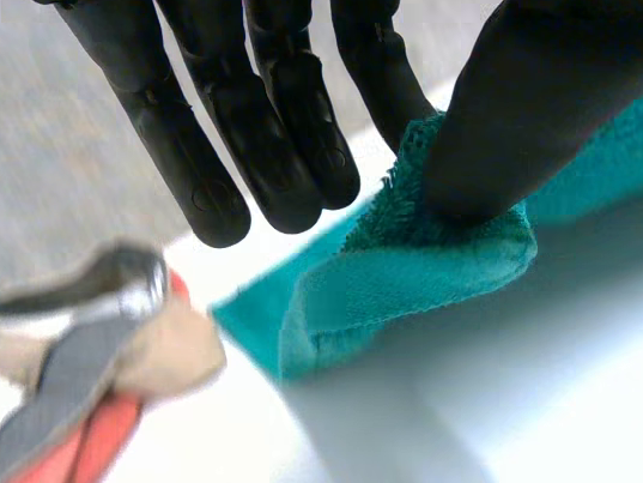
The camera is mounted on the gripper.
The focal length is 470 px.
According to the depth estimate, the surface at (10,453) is 10.8 in from the camera.
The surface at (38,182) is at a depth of 24.5 in.
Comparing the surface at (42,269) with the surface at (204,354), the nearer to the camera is the surface at (204,354).
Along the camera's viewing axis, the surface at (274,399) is 11.7 in out.
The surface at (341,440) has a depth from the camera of 9.9 in.
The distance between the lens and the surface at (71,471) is 11.0 in.
